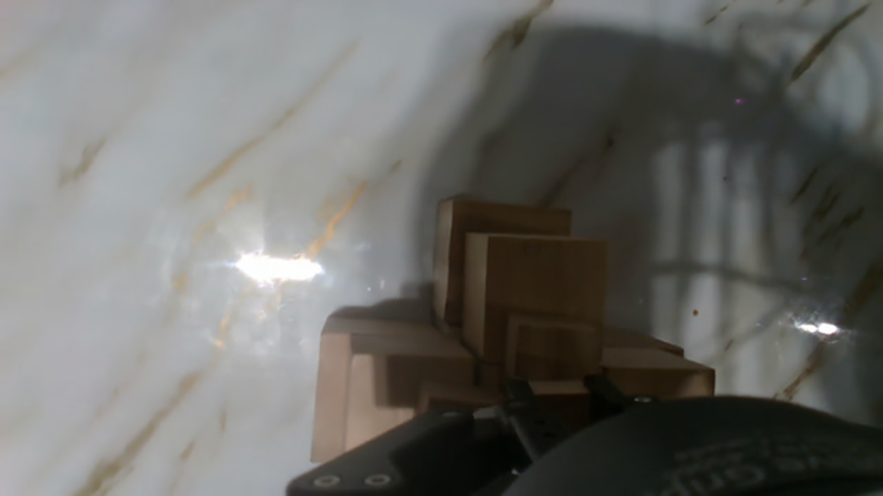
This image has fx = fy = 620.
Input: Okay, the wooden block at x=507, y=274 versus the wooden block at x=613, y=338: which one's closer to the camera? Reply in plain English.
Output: It's the wooden block at x=507, y=274.
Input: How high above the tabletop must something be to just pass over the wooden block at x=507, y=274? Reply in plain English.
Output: Its top is 11.1 cm up.
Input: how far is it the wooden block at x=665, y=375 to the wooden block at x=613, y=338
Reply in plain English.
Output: 8.0 cm or so.
